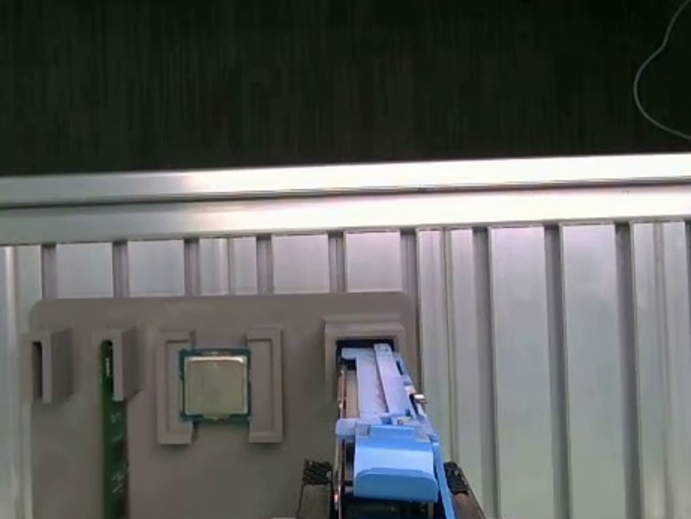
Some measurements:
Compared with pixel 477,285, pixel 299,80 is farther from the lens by 0.803 meters.
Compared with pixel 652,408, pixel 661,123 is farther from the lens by 0.809 meters.
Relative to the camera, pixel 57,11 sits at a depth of 1.124 meters.
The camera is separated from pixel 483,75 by 1.132 meters.
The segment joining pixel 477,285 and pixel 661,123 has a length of 1.018 meters.
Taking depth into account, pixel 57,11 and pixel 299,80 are 0.488 meters apart.
